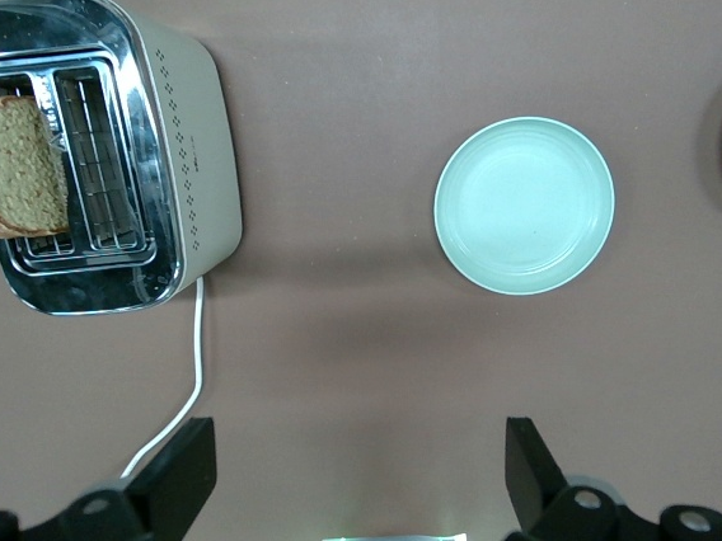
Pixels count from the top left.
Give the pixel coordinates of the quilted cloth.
Not in the image
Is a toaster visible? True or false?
True
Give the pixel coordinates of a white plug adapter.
Not in the image
